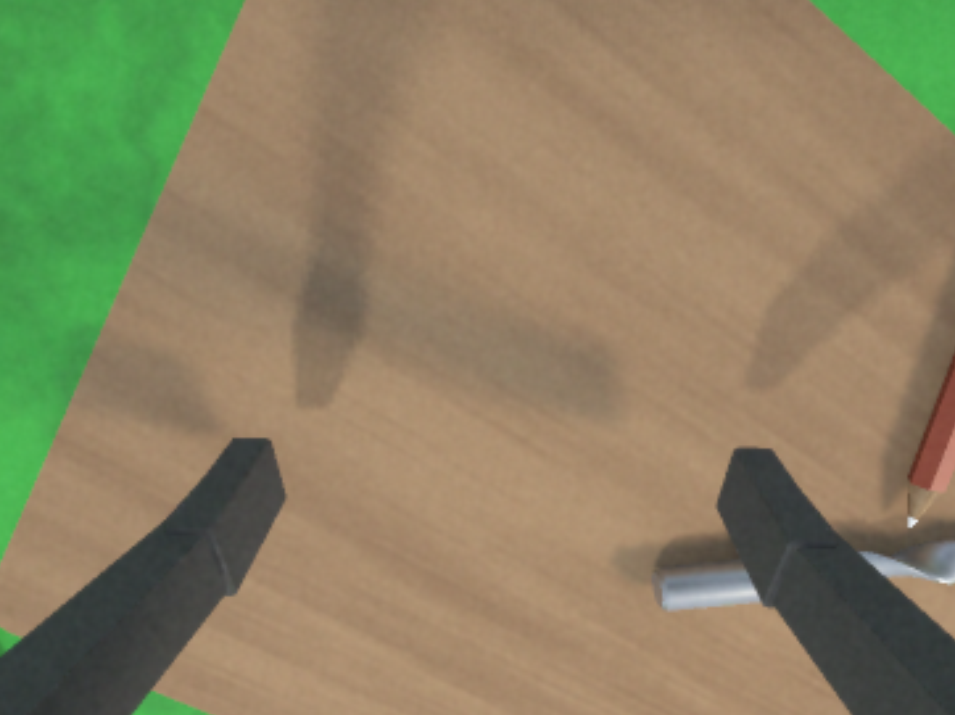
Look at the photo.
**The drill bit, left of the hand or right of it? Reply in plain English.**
Easy: right.

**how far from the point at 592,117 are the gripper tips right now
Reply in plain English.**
Something like 0.081 m.

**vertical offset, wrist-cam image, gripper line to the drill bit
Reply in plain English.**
I'd say 0.039 m down.

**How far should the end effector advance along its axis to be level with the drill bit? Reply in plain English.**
That'd be 0.011 m.

